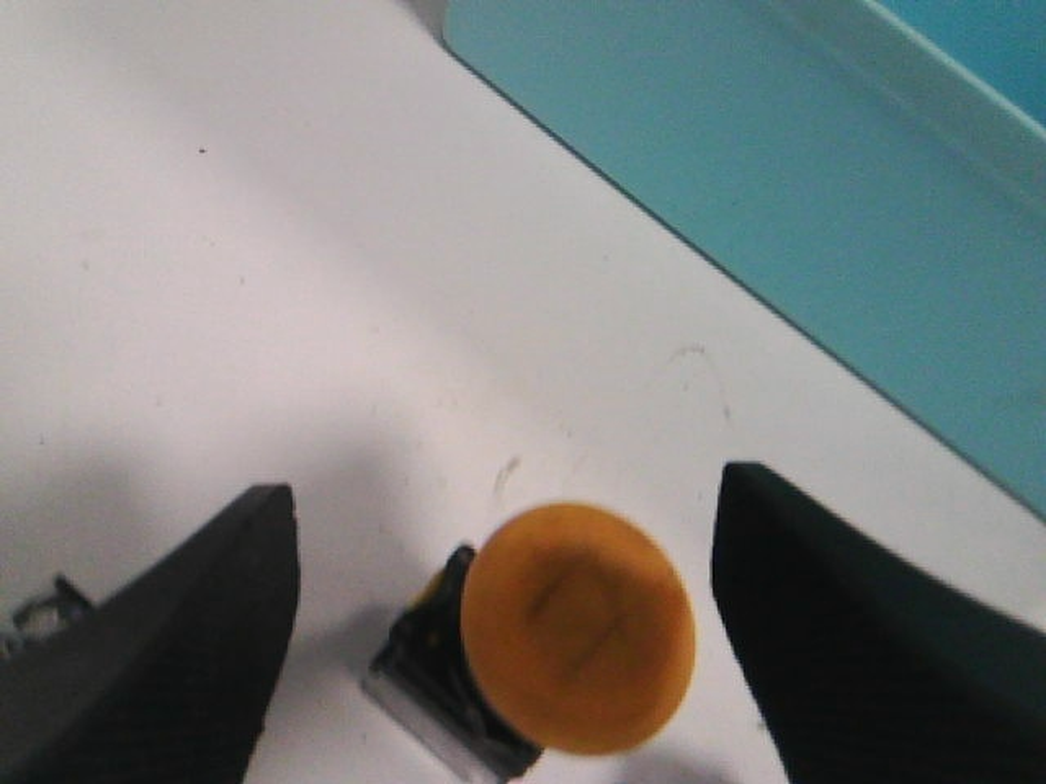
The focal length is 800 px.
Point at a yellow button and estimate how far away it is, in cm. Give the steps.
Position in the image: (579, 637)
Edges: (488, 540), (667, 719)
Size in pixels = √((667 − 488)² + (719 − 540)²) = 253 px
Real size ≈ 3.7 cm
Depth = focal length × real size ÷ size in pixels = 800 × 3.7 ÷ 253 = 11.7 cm
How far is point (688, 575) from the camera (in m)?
0.220
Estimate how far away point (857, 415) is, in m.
0.269
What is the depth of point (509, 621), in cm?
11.7
